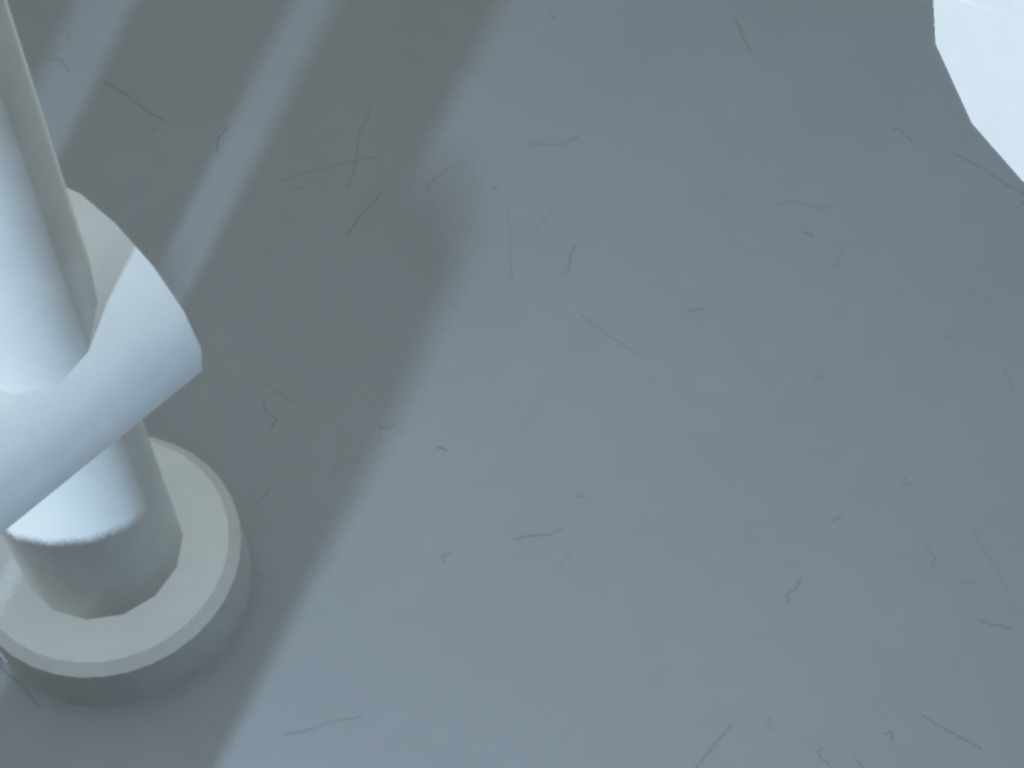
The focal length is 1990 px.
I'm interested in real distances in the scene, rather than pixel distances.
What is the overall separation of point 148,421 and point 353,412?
84mm

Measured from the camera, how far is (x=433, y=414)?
80.7cm

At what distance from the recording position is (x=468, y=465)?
2.605ft

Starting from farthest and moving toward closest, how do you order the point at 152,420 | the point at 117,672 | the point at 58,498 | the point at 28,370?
the point at 152,420
the point at 117,672
the point at 58,498
the point at 28,370

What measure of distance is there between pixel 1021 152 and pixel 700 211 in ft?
1.62

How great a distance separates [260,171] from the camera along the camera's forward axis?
2.878 ft

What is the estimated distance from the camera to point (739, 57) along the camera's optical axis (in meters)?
0.90

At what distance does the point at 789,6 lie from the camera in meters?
0.92

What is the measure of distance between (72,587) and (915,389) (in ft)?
1.12

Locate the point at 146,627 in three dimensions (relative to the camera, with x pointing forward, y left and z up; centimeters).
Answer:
(72.1, 13.3, -8.8)

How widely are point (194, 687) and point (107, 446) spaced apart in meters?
0.15

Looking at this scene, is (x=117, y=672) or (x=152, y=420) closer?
(x=117, y=672)

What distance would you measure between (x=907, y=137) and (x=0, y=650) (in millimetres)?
442

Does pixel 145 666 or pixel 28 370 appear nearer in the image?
pixel 28 370

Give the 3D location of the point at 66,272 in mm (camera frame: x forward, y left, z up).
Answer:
(571, 128, 32)

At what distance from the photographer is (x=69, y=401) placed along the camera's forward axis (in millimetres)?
603

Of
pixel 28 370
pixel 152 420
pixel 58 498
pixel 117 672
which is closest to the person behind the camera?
pixel 28 370

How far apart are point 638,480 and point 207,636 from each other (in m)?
0.18

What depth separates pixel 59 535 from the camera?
67.0cm

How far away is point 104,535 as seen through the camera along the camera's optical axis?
0.68 m

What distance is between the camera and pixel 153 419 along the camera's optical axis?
2.657 feet

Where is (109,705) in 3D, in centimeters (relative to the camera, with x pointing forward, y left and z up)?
(73.7, 14.9, -11.9)

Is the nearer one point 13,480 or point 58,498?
point 13,480
